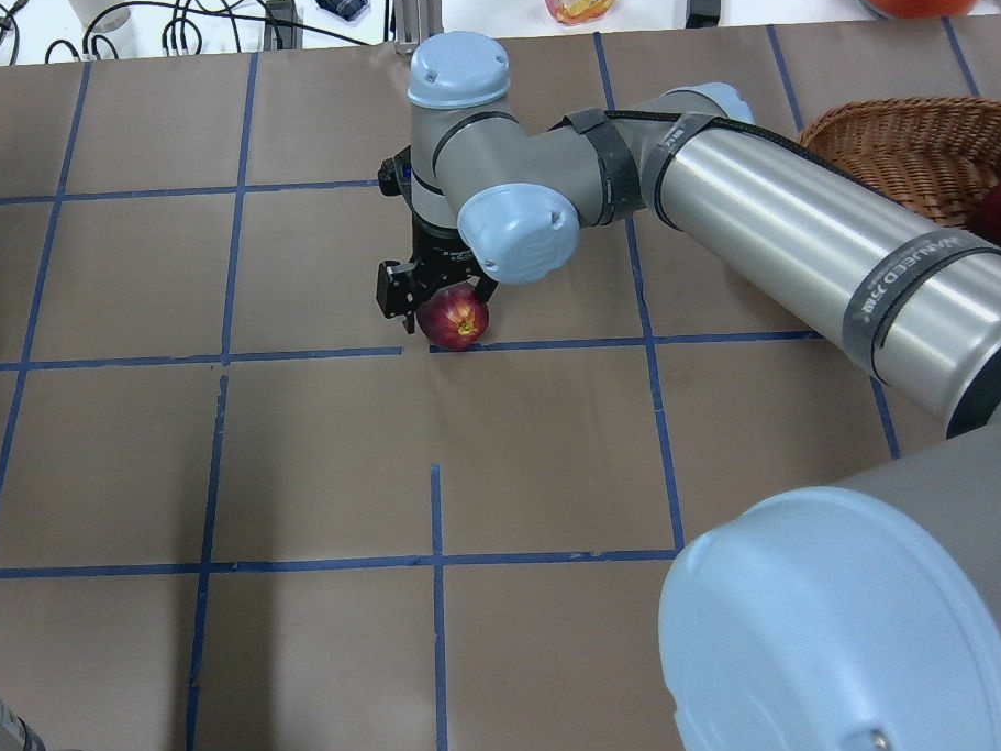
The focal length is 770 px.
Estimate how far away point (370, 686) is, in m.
0.740
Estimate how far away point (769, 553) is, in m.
0.227
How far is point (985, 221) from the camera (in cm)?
88.3
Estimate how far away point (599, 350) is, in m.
0.869
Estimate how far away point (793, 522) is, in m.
0.237
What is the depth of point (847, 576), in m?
0.213
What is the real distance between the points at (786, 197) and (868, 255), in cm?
6.8
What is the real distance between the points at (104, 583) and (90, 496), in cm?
9.6
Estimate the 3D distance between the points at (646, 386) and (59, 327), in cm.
69.1
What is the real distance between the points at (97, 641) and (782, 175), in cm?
73.5
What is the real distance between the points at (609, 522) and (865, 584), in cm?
60.0
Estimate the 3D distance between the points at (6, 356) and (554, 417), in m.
0.644
